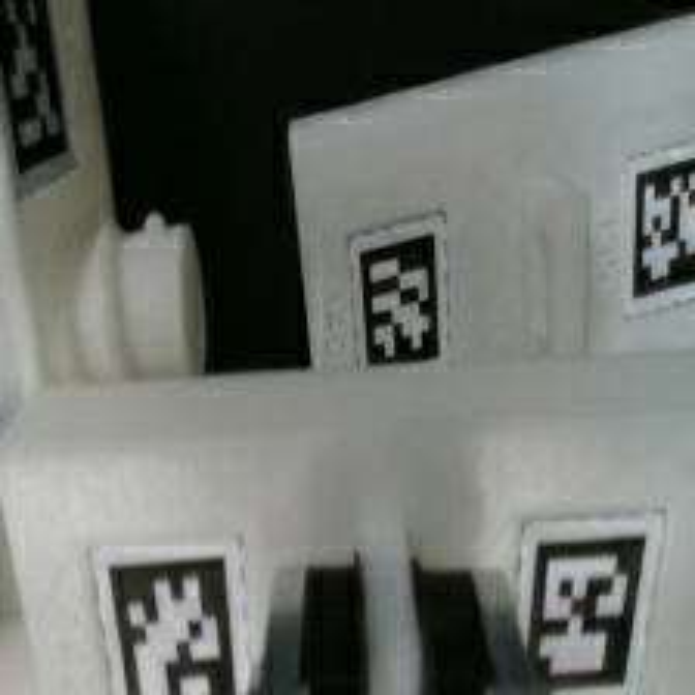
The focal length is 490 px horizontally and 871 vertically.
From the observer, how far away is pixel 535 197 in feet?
0.41

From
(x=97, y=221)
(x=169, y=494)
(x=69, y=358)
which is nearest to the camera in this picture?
(x=169, y=494)

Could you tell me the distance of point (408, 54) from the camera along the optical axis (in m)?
0.13

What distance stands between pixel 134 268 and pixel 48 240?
16 millimetres

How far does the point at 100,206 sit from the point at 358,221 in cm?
6.4

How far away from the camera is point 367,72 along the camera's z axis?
0.430 ft

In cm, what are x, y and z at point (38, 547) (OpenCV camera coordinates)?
(-4.8, 1.8, 7.5)

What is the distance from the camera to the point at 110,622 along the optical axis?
0.257 feet

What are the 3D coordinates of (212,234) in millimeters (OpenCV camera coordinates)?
(-39, -17, 136)

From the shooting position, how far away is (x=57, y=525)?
74 mm

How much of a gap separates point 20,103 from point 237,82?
0.169 feet

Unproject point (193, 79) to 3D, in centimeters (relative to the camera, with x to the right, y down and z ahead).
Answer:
(-4.1, -3.8, 12.8)

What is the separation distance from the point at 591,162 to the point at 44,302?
0.419ft

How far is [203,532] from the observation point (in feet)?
0.25

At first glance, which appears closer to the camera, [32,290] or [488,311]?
[32,290]

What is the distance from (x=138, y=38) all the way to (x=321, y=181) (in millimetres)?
51

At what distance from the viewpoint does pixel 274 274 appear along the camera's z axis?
13.9cm

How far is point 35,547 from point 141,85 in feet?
0.25

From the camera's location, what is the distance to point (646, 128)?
0.13 m

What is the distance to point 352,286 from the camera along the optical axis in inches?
5.11

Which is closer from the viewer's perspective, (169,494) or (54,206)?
(169,494)

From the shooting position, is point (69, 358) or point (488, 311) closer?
point (69, 358)

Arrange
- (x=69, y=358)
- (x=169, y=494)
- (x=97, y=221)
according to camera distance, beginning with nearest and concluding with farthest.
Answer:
1. (x=169, y=494)
2. (x=69, y=358)
3. (x=97, y=221)
